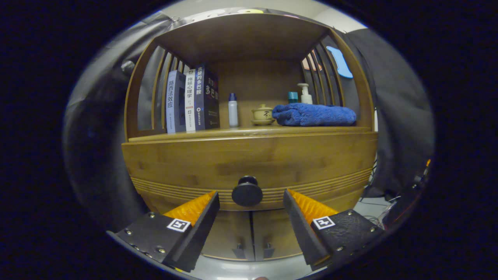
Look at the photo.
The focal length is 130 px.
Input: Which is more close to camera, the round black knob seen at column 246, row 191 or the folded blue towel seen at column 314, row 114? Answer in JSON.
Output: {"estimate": "round black knob"}
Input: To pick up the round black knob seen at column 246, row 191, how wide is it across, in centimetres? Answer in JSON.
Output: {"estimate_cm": 3.7}
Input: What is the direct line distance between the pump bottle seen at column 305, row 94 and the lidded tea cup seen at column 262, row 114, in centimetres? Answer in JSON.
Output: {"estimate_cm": 20.7}
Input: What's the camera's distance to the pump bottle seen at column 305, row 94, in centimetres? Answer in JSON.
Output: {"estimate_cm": 43.1}
